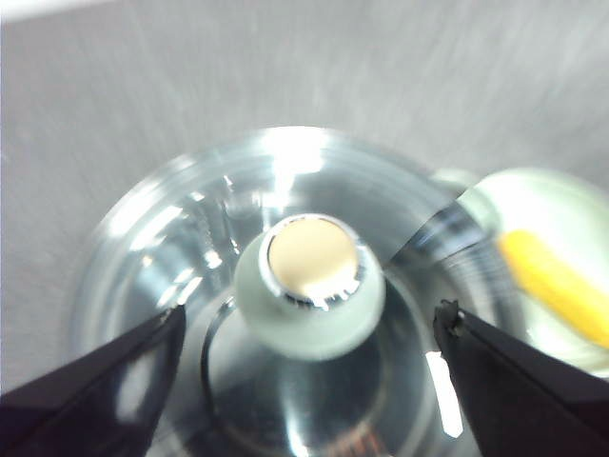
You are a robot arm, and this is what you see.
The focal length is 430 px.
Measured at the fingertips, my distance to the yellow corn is 32.4 centimeters.
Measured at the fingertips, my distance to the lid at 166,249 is 16.6 centimeters.
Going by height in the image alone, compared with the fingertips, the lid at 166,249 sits higher.
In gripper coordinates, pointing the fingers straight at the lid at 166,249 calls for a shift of 9.1 centimeters left and 3.5 centimeters down.
